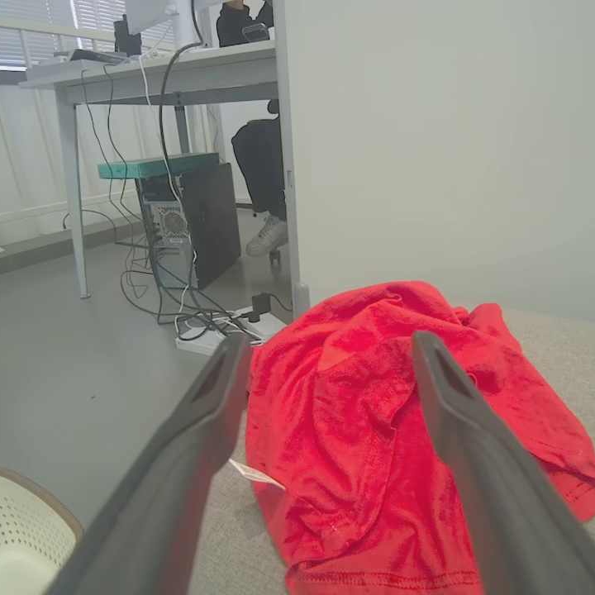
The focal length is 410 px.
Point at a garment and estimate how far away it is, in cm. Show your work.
Location: (255, 141)
Edges: (255, 121), (261, 211)
Span in pixels = √((261 - 255)² + (211 - 121)²) = 90 px
True span ≈ 33.3 cm
Distance from the camera = focal length × true span / span in pixels = 410 × 33.3 / 90 = 151.7 cm
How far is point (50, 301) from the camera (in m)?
1.536
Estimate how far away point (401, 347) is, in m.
0.272
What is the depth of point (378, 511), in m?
0.242
